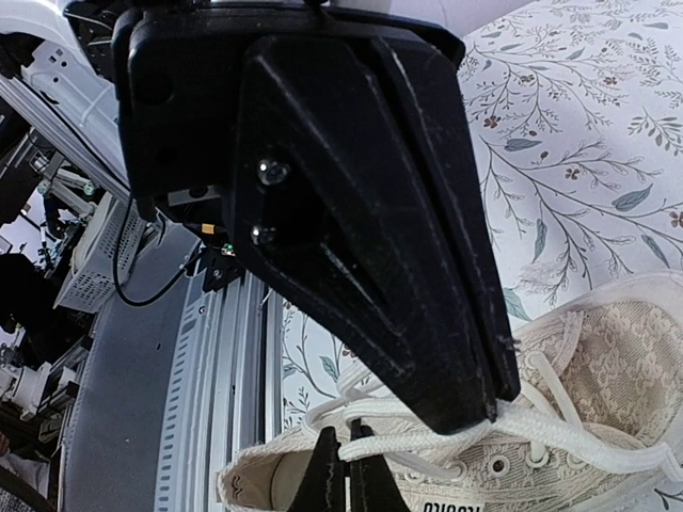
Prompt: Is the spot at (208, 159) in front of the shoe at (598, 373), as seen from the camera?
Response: yes

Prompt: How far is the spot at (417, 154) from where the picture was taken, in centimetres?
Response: 6.4 centimetres

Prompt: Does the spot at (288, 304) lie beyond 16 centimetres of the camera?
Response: yes

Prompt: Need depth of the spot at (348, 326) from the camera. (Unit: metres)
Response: 0.077 metres

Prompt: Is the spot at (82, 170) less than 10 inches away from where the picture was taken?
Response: no

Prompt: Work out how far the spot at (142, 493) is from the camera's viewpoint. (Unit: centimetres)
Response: 28.4 centimetres

